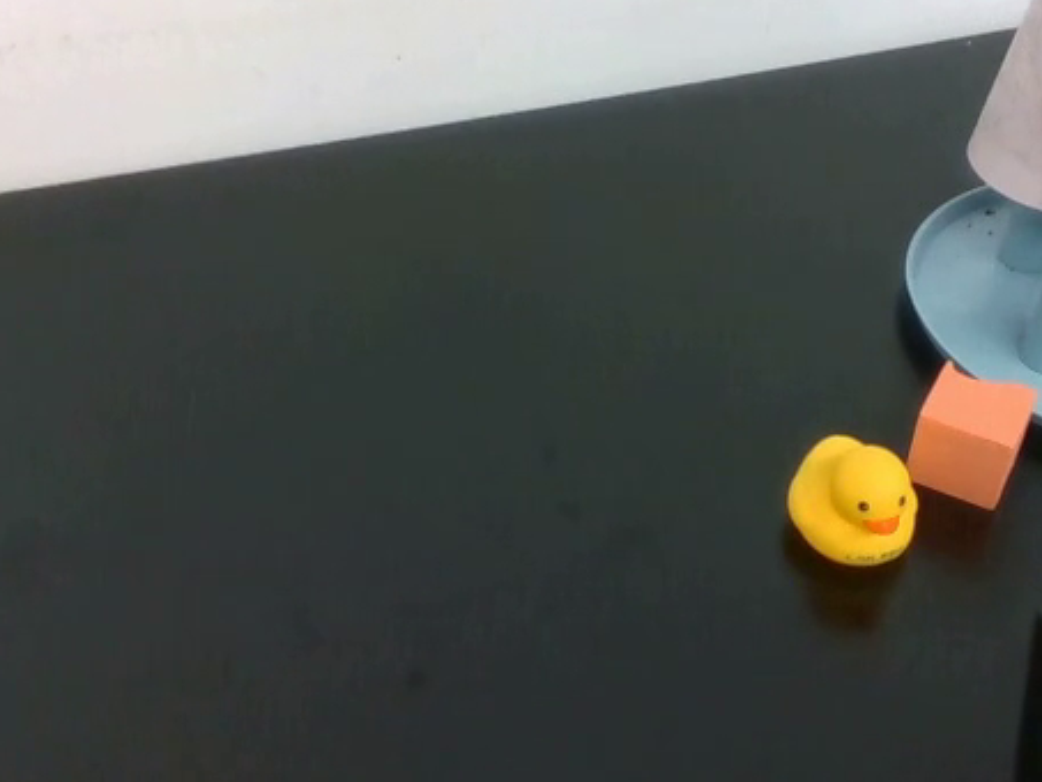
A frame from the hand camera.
(1) For a narrow frame that holds only half the photo, right or left, which half should go in so the yellow duck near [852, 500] is included? Return JSON.
Solution: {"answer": "right"}
(2) Sorting detections by x descending, would the yellow duck come before or after an object sitting exactly at the image centre? Return JSON.
Solution: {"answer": "before"}
